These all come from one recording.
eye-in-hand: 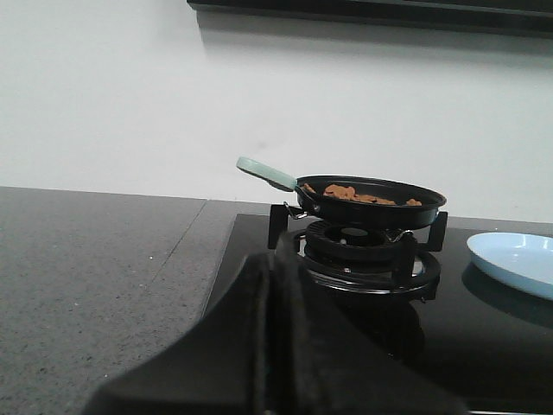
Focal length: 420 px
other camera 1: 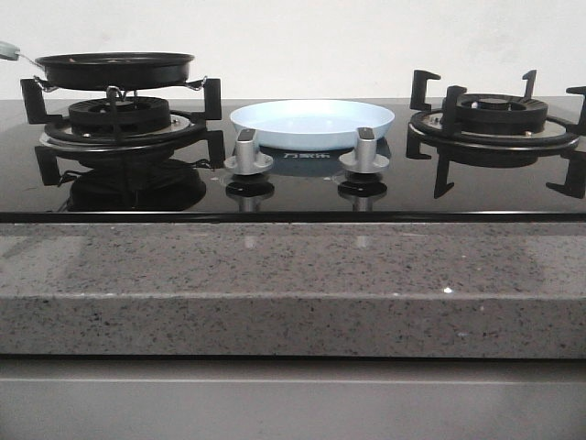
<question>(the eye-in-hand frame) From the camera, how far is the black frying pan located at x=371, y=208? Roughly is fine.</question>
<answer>39 cm</answer>
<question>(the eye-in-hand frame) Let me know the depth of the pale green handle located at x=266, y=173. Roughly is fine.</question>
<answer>39 cm</answer>
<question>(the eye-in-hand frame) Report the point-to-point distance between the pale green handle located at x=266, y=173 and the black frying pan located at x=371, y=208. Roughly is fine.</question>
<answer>10 cm</answer>
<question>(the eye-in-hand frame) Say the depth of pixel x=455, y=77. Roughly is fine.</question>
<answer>71 cm</answer>
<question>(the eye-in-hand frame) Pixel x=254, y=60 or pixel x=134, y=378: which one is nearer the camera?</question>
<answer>pixel x=134, y=378</answer>
